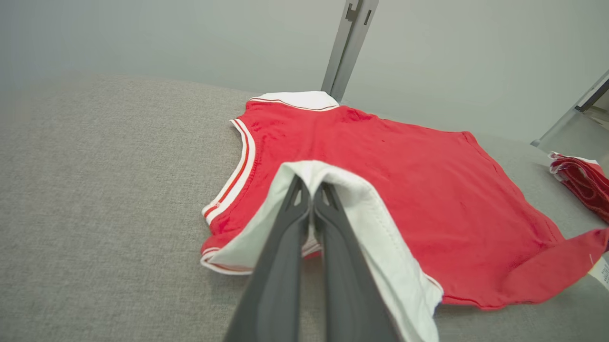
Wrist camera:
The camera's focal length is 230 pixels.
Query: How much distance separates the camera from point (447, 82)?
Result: approximately 74.1 centimeters
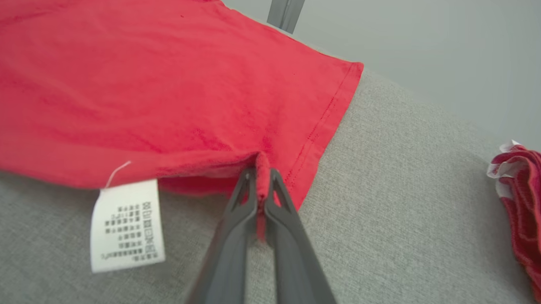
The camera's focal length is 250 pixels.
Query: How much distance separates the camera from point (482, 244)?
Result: approximately 20.3 centimeters
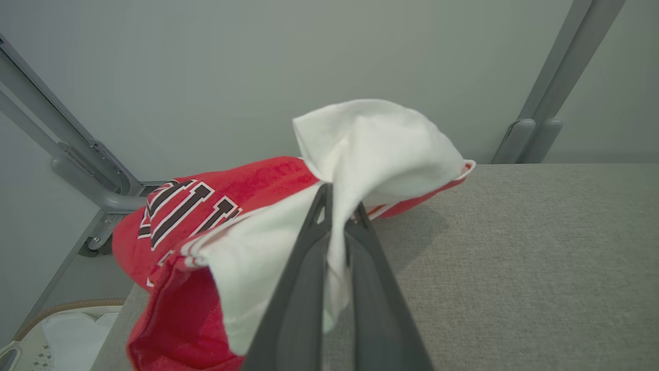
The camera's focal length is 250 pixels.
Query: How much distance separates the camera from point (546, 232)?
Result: approximately 19.7 centimeters
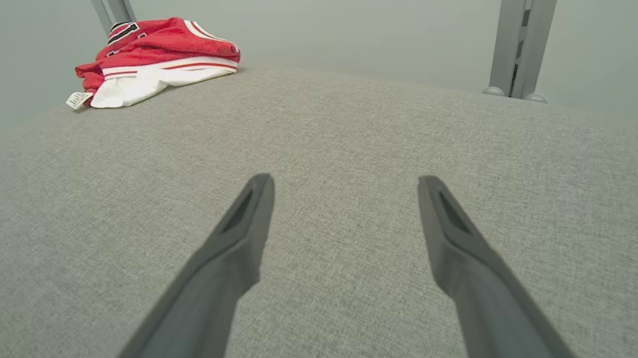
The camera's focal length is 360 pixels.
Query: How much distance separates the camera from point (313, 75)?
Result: approximately 45.5 centimeters
